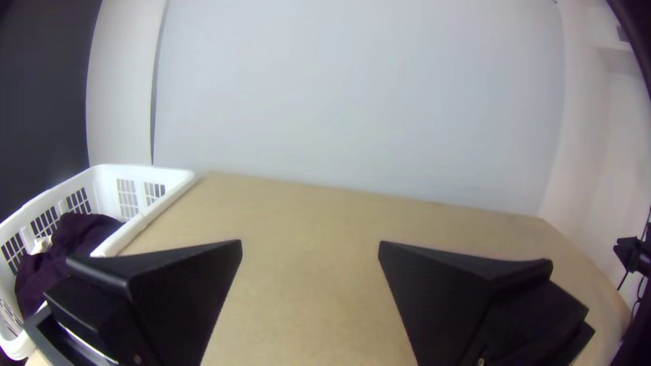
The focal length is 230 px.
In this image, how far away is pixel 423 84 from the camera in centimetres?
62.7

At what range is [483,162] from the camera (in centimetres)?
70.6

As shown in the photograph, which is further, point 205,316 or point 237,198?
point 237,198

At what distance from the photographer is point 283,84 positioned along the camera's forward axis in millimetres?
665

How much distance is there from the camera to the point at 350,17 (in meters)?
0.566

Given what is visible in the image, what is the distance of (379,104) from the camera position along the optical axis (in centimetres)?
66.8

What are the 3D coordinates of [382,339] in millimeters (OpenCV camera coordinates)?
(74, 153, 190)

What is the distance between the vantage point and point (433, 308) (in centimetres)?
6.2

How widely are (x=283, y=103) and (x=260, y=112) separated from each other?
8.2cm

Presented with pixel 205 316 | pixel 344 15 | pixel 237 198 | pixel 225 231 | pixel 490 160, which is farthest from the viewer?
pixel 490 160

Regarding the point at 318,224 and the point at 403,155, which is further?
the point at 403,155

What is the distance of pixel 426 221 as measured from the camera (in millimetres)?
453

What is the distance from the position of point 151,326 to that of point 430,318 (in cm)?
8.5

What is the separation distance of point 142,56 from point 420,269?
101.9cm

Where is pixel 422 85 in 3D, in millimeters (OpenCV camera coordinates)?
(359, -325, 629)

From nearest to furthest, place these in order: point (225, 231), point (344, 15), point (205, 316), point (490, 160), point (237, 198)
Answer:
point (205, 316) → point (225, 231) → point (237, 198) → point (344, 15) → point (490, 160)

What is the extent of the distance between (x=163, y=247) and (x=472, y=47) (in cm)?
98.7

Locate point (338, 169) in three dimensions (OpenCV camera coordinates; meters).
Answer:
(0.097, -0.058, 0.759)

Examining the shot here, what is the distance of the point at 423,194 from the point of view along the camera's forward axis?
2.523 feet

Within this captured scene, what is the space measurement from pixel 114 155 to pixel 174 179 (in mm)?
633

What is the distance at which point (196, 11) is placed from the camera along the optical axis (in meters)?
0.565

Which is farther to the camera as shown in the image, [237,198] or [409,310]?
[237,198]

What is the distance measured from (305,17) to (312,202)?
22.13 inches
